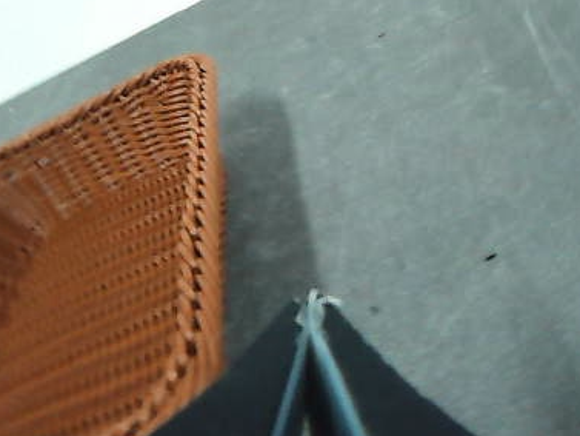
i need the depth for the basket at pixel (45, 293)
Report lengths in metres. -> 0.401 m
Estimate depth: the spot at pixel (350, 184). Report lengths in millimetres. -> 365 mm
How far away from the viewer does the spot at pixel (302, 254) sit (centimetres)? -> 34.0 cm
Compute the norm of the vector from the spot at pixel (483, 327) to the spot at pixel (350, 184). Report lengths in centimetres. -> 12.8 cm
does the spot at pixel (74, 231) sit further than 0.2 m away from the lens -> yep
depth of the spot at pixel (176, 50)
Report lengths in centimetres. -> 64.7 cm
